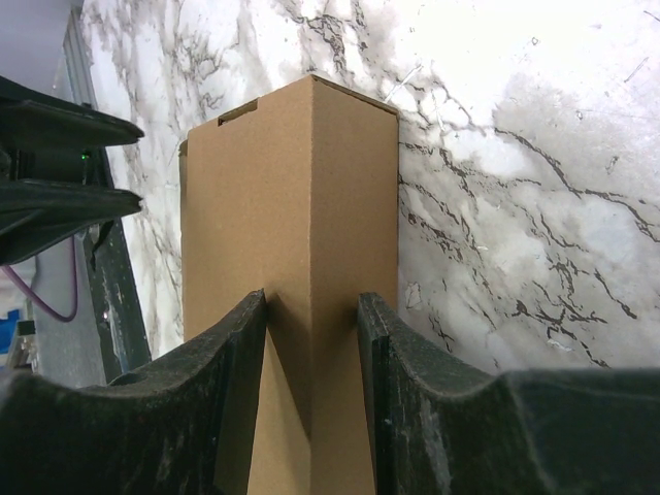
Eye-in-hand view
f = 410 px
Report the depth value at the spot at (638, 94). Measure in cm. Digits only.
11.3
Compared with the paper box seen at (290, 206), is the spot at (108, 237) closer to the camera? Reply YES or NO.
NO
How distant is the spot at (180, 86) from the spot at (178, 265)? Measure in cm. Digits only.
14.5
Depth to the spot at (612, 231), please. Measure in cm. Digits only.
11.7
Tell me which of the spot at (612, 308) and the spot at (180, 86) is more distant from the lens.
spot at (180, 86)
